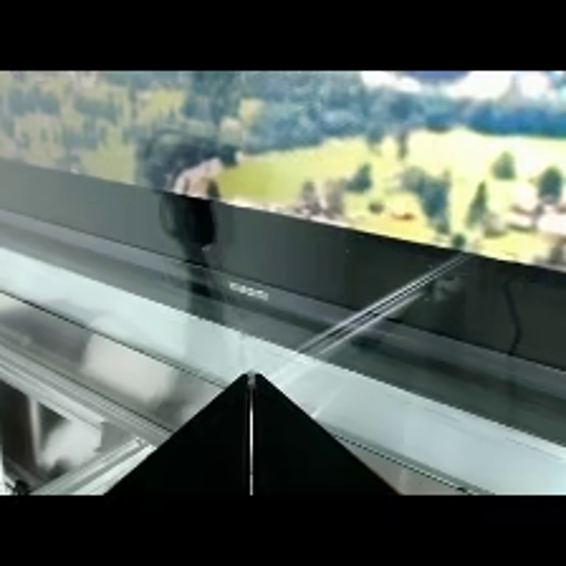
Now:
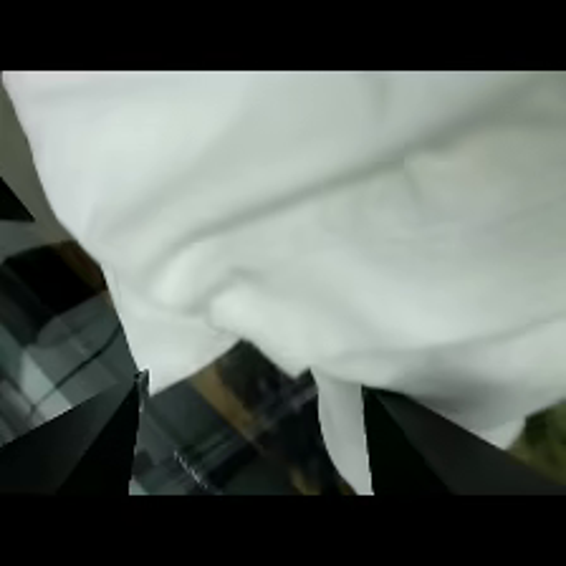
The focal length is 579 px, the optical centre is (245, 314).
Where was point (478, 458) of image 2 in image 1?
on the gripper
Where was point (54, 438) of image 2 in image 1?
on the gripper
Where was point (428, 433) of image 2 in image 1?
on the gripper
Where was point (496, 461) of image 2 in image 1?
on the gripper
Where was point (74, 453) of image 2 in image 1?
on the gripper
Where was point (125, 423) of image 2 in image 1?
on the gripper
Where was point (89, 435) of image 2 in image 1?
on the gripper
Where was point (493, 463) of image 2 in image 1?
on the gripper
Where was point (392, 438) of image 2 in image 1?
on the gripper
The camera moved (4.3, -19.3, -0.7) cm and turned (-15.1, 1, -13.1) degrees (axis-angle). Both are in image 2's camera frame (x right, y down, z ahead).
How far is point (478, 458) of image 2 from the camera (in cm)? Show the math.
Match in image 1: it moves with the camera, so can't triangulate
Depth by eye ≈ 13.7 cm
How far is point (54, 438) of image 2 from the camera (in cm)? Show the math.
Match in image 1: it moves with the camera, so can't triangulate
Depth by eye ≈ 14.7 cm
